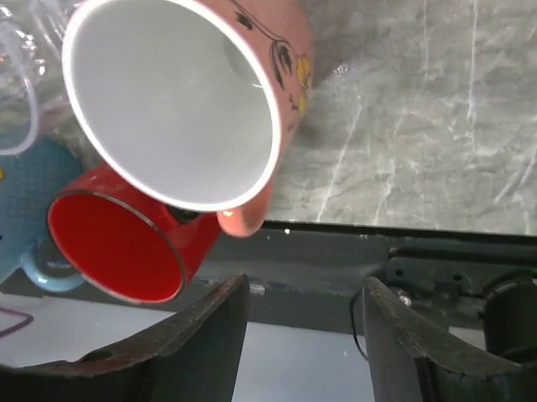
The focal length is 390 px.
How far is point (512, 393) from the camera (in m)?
0.042
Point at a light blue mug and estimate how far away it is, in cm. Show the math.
Position in the image: (27, 179)
Opposite edges: (37, 141), (37, 285)
Size in the image = 285 - 141 = 144 px
Real size ≈ 10.2 cm
Depth = focal length · real size / size in the image = 390 · 10.2 / 144 = 27.6 cm
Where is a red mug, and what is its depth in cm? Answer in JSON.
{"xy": [137, 248], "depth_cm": 27.0}
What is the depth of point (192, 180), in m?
0.167
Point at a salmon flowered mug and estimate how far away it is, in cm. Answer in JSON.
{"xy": [188, 90], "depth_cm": 18.6}
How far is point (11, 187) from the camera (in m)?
0.250
